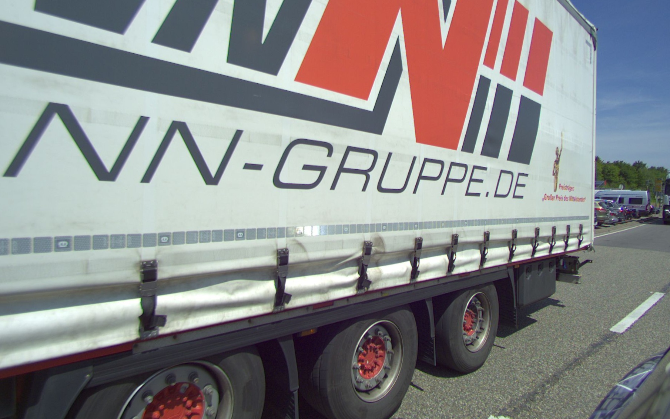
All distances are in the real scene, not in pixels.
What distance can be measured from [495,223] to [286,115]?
89.7 inches

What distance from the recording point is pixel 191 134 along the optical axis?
147 centimetres

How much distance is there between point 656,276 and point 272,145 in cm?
949

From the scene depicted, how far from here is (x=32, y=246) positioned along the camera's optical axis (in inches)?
44.9

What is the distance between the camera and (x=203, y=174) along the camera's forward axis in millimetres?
1528

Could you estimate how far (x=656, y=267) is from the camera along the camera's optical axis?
29.5ft

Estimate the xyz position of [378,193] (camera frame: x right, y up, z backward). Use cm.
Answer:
(24, 8, -201)

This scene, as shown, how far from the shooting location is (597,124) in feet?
17.4

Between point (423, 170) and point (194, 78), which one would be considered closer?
point (194, 78)

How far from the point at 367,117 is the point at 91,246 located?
1349 mm

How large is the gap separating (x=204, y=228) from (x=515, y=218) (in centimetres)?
298

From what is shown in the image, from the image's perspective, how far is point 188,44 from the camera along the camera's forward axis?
144 cm

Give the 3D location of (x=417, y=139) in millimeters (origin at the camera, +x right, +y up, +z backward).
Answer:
(539, 440, -2389)

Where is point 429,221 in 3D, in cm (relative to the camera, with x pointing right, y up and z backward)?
(67, -8, -261)

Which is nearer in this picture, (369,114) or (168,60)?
(168,60)

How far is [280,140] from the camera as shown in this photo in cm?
164

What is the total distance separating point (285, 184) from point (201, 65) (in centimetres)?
63

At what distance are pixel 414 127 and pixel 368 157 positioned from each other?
0.40m

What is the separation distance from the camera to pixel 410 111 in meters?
2.20

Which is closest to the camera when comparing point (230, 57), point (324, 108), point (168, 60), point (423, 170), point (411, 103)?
point (168, 60)

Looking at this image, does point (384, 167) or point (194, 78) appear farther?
point (384, 167)

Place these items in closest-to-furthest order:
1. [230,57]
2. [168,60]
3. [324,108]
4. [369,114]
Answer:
[168,60] < [230,57] < [324,108] < [369,114]

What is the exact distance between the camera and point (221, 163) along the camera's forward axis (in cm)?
160
